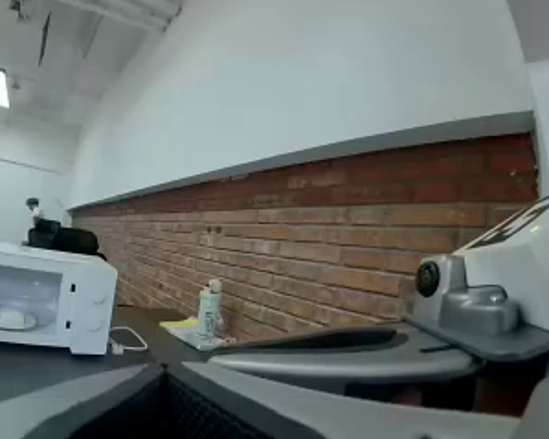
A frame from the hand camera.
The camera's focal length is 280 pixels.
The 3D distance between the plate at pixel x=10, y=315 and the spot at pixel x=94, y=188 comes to 248 cm.
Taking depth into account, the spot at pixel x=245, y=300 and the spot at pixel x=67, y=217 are 443 cm apart.
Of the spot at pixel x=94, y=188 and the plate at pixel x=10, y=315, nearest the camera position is the plate at pixel x=10, y=315.
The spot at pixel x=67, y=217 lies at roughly 387 cm from the camera.
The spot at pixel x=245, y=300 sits 106 cm from the camera.
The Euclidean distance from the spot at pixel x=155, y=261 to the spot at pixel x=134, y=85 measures 167 cm.
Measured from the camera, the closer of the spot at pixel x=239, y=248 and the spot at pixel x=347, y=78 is the spot at pixel x=347, y=78.
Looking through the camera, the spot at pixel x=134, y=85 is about 214 cm away.
